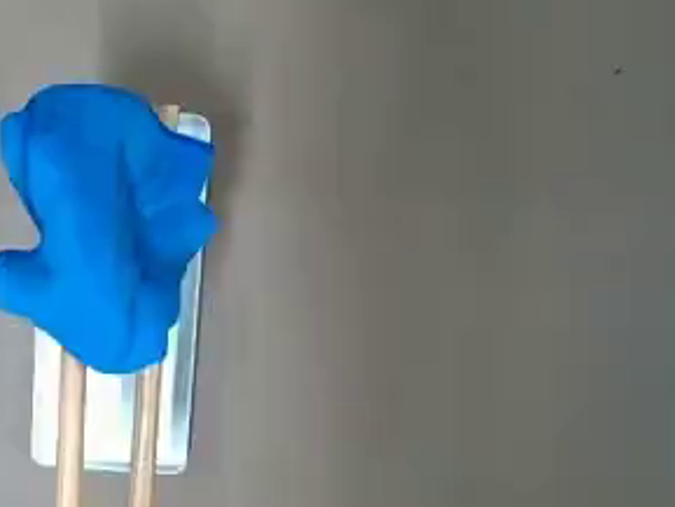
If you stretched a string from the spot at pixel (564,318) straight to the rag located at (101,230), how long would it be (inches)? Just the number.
13.8

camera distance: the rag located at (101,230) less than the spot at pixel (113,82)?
yep

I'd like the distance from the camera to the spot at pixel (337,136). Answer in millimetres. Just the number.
605

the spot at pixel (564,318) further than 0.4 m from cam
yep

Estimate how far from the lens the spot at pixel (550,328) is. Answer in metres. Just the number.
0.639

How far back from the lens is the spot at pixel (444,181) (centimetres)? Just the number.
61.9

